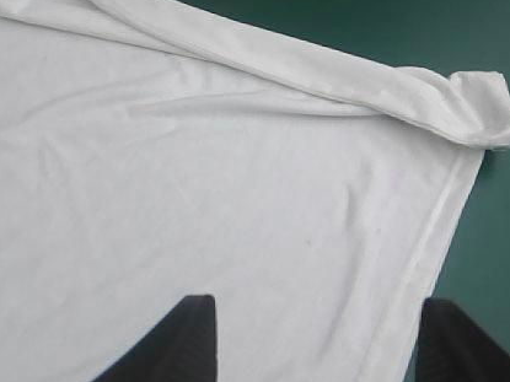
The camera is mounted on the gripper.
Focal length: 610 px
- For alignment with the side hem at x=435, y=233, what lateral step should the arm take?
- 8 cm to the right.
- how far in front of the tool tip is the side hem at x=435, y=233, along the approach
- ~28 cm.
